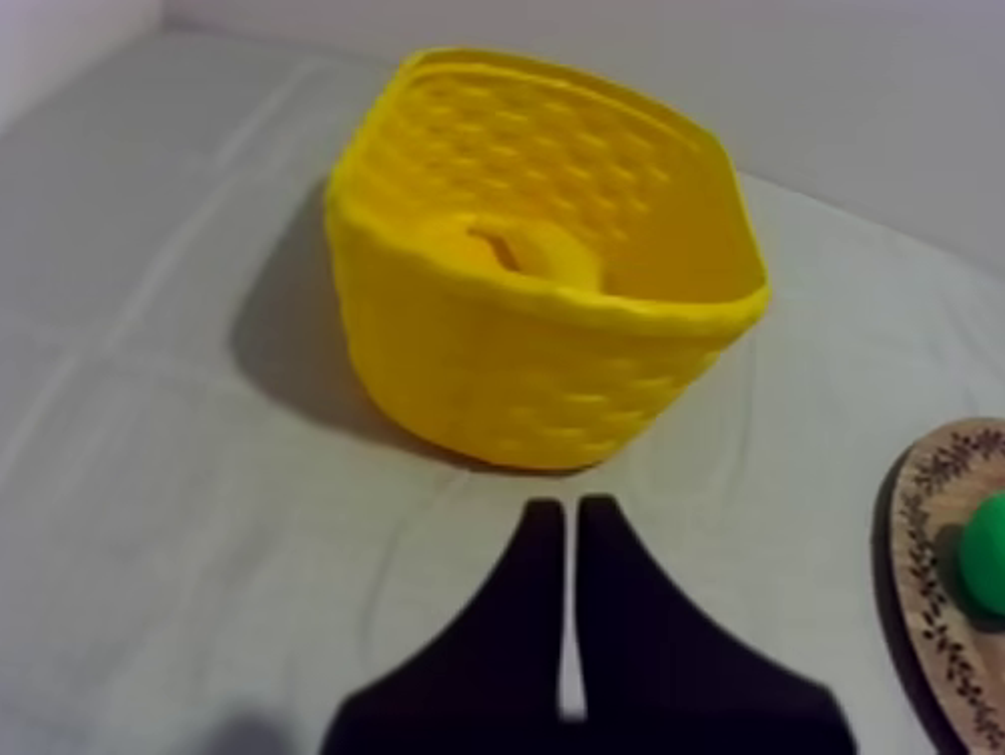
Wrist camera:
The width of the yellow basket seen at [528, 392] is 18.1 centimeters.
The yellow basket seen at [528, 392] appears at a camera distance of 32.5 centimeters.
